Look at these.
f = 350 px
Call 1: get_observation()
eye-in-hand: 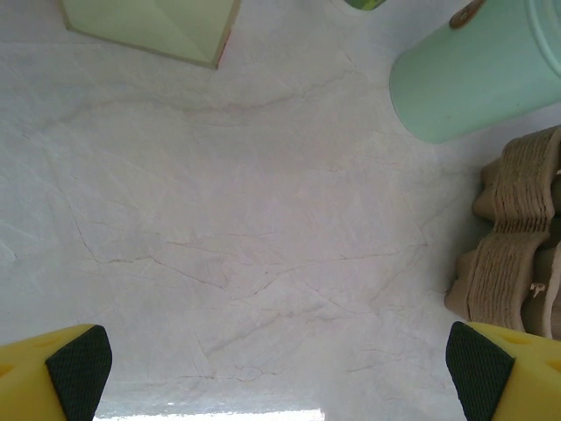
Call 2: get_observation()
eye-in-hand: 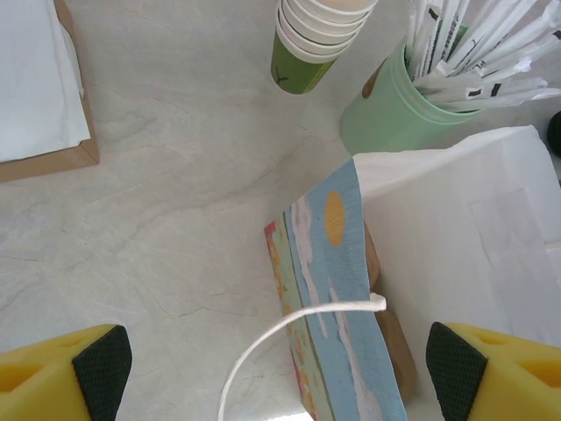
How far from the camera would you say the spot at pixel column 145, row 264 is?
38.7 centimetres
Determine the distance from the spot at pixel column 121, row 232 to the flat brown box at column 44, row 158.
10.7 centimetres
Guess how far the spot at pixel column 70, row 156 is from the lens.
35.8 centimetres
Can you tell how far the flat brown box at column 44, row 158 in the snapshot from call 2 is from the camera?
34.3 centimetres
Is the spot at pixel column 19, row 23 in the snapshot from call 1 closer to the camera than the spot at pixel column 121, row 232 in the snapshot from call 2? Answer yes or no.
yes
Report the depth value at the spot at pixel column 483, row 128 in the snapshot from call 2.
51.4 centimetres
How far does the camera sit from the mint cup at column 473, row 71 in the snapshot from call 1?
26.8 centimetres
